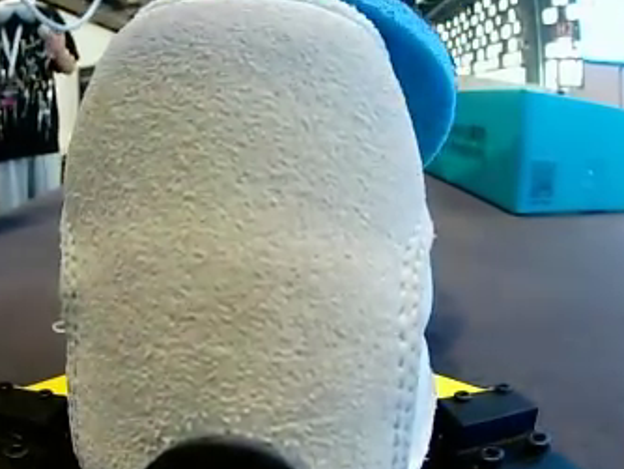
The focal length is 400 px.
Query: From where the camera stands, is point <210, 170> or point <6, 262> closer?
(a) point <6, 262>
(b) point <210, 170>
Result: b
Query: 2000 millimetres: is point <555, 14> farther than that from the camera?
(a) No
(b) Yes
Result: b
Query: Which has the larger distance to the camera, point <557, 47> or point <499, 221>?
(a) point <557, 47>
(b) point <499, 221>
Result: a
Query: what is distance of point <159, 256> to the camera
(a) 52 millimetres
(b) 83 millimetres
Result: a
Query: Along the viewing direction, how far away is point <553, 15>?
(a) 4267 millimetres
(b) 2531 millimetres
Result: a
